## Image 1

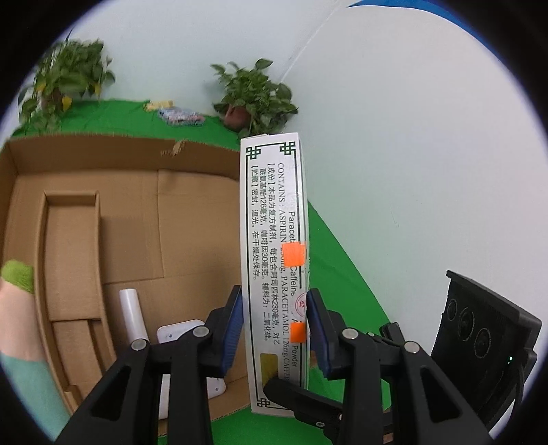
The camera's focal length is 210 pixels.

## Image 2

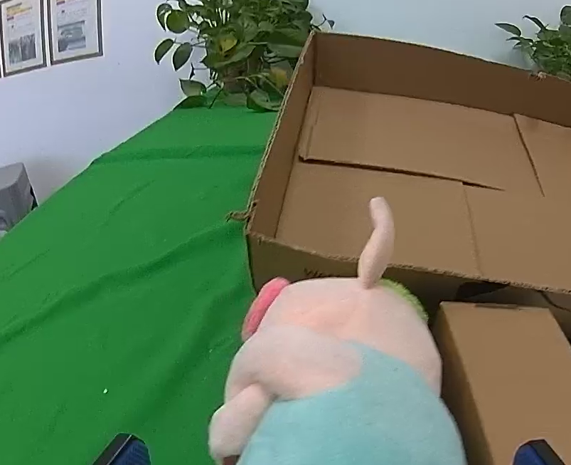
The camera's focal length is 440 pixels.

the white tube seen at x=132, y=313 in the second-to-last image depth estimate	16.7 cm
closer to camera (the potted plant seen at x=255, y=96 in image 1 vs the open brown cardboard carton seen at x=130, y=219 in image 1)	the open brown cardboard carton
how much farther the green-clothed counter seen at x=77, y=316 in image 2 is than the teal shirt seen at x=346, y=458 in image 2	18.4 cm
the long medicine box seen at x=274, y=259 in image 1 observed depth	10.9 cm
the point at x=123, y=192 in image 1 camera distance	22.1 cm
